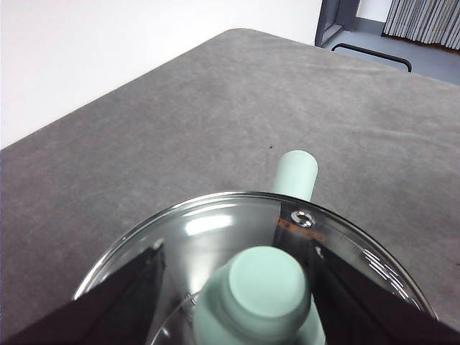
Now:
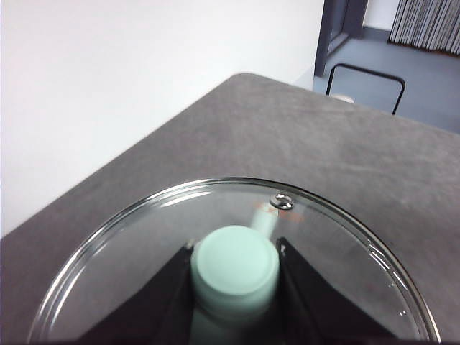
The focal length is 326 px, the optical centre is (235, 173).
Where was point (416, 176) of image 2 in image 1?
out of view
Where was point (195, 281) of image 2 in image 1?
on the gripper
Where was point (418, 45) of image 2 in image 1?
[413, 39]
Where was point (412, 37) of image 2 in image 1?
[407, 31]
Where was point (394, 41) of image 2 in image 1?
[388, 34]
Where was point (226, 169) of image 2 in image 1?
[222, 131]
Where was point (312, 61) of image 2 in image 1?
[312, 37]
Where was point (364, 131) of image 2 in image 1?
[396, 93]
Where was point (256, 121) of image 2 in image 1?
[258, 78]
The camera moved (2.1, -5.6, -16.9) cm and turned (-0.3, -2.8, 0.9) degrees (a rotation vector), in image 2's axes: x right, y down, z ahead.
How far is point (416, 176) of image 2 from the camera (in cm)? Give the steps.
In image 1: out of view, so can't triangulate
Depth ≈ 63.3 cm
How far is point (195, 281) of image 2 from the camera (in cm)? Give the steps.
In image 1: it moves with the camera, so can't triangulate
Depth ≈ 9.6 cm
